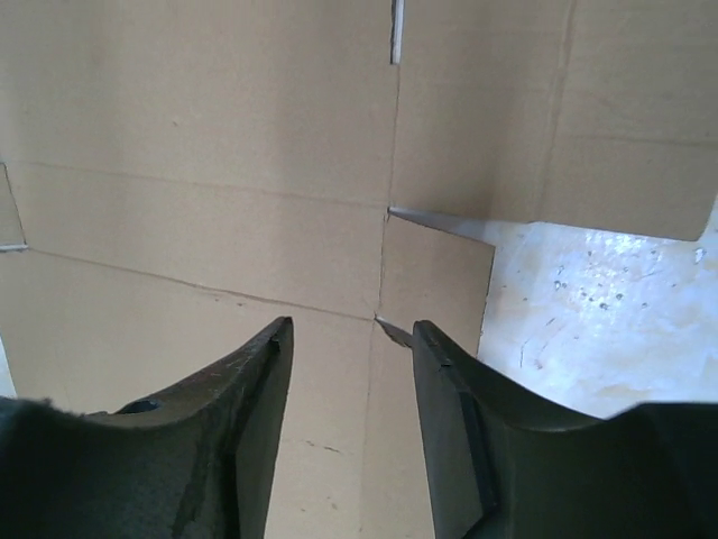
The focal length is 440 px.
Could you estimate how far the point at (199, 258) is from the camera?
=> 25.6 centimeters.
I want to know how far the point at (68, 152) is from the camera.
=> 26.1 centimeters.
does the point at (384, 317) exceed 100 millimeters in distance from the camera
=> Yes.
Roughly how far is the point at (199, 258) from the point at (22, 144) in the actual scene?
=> 13.8 centimeters.
